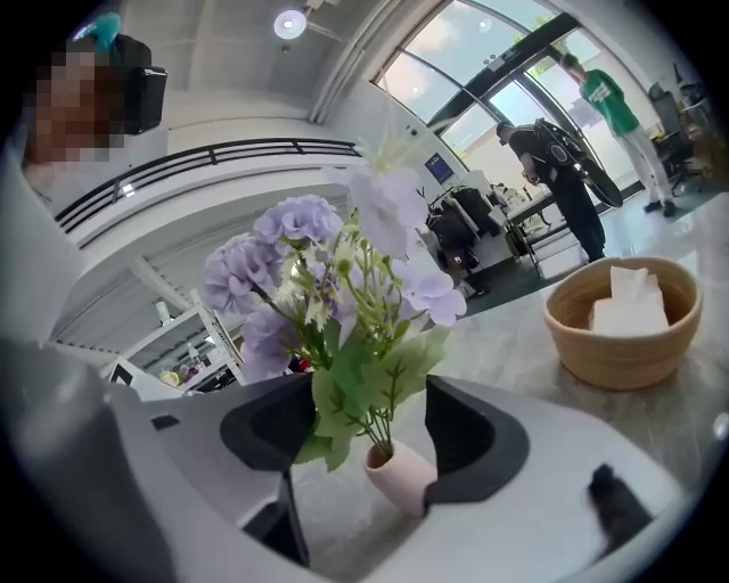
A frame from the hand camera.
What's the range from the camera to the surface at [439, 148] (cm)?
220.0 centimetres, roughly.
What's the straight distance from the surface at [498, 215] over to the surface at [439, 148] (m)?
About 1.454 metres, straight-line.
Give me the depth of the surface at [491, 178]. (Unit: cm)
It's 211.2 centimetres away.
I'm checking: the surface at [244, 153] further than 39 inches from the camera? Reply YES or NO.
YES
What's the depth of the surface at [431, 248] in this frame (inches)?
Estimated at 107.8 inches.
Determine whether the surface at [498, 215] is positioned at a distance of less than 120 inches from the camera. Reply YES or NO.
YES
